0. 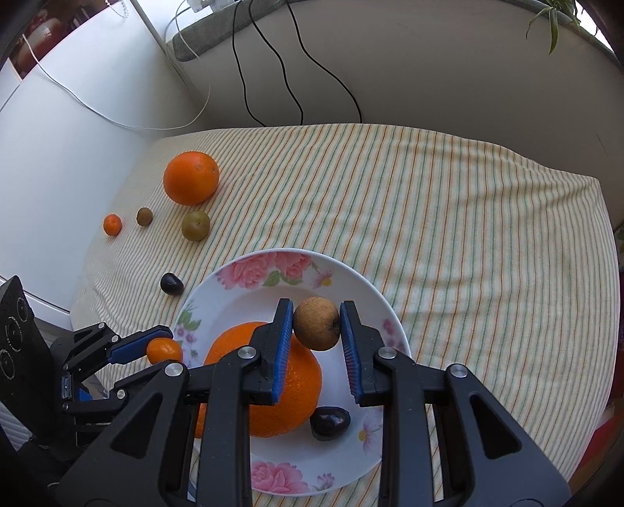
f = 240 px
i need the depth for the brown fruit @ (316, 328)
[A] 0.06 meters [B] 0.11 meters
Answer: B
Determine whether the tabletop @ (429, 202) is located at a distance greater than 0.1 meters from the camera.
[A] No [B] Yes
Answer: B
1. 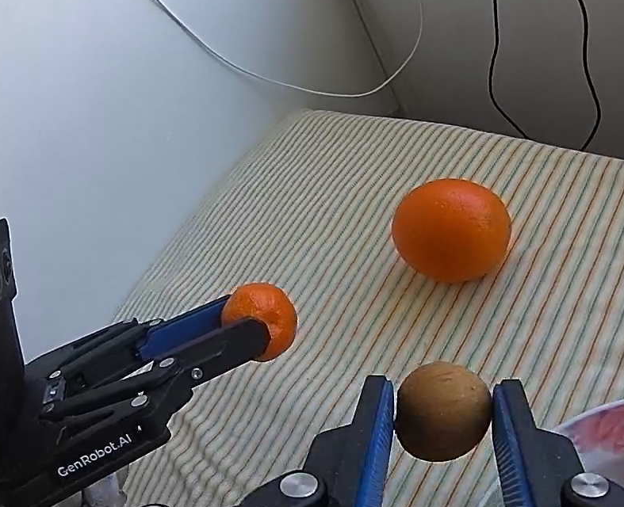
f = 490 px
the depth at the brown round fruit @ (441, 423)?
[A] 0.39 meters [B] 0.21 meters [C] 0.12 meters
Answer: C
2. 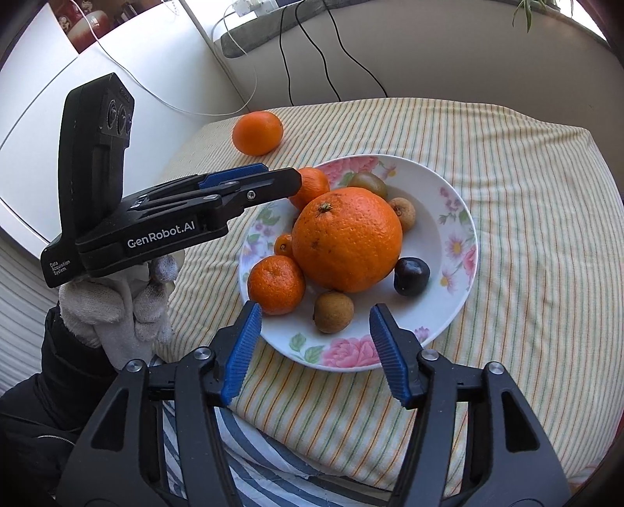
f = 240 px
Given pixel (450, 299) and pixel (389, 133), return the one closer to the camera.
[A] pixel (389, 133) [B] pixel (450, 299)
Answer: B
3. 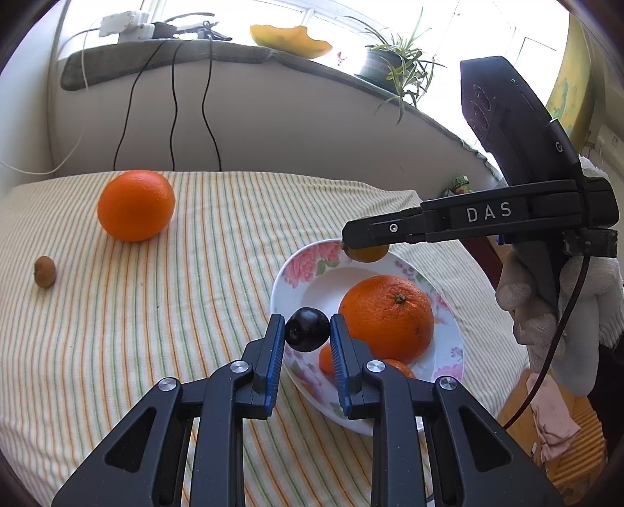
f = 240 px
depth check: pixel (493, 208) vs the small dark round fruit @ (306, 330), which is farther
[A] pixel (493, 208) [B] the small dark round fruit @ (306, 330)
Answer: B
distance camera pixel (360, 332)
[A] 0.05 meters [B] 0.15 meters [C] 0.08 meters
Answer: B
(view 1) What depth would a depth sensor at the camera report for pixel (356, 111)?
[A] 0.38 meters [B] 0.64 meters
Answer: B
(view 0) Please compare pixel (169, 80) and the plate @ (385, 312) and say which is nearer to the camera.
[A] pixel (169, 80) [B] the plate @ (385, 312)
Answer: B
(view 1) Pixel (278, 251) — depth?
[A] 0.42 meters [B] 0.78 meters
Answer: A
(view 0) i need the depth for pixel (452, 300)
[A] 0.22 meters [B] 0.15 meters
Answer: B
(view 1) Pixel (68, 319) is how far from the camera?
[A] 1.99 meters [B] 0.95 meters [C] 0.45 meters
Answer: C
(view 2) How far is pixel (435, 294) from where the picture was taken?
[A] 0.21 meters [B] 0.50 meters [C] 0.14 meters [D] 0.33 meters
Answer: C
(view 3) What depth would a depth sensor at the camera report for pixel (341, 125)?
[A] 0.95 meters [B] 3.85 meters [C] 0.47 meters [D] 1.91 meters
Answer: C
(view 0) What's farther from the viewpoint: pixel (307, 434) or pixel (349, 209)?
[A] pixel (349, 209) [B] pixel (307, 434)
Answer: A
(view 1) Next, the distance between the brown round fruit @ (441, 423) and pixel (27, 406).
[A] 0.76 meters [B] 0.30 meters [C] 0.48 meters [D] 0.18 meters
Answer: D
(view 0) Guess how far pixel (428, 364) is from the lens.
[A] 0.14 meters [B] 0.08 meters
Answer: A
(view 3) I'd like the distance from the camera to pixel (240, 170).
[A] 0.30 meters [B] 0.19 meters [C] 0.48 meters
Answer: C
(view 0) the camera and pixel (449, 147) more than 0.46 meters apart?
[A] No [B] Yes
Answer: A
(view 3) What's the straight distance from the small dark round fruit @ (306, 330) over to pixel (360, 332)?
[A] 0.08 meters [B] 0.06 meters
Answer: B
